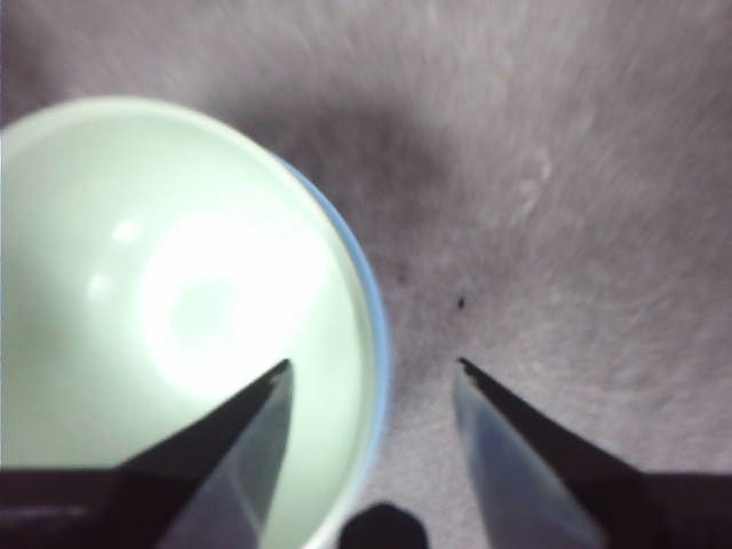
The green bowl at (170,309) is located 4.3 inches from the end effector's fingertips.
